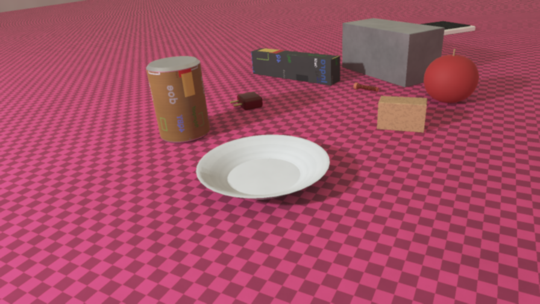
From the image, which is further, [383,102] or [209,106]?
[209,106]

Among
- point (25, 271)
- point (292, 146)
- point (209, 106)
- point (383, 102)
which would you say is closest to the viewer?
point (25, 271)

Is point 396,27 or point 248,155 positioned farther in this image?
point 396,27

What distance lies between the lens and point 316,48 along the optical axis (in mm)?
1071

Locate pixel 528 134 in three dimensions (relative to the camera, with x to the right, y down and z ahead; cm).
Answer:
(33.6, -2.3, 51.0)

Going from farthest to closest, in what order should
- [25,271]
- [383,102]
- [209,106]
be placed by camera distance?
1. [209,106]
2. [383,102]
3. [25,271]

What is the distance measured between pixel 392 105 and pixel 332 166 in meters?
0.14

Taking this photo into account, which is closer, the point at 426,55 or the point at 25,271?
the point at 25,271

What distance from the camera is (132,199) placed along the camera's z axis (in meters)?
0.43

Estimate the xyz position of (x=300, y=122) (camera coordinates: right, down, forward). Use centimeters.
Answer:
(4.7, -4.5, 60.1)

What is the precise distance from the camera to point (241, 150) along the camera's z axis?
49.7 centimetres

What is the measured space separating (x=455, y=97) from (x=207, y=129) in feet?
1.25

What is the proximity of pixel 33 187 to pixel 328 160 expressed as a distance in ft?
1.17

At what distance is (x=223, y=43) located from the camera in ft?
4.07

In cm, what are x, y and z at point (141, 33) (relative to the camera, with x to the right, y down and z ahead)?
(-50.7, -46.9, 155.0)

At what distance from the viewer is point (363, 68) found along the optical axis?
808 millimetres

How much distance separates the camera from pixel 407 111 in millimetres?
532

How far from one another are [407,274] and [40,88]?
89.7 centimetres

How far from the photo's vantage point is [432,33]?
697mm

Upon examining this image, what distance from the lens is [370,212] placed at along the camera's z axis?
0.38 metres

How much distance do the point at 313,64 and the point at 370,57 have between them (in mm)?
119

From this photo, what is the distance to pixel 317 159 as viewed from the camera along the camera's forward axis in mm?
453

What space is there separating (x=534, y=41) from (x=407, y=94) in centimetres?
52.5
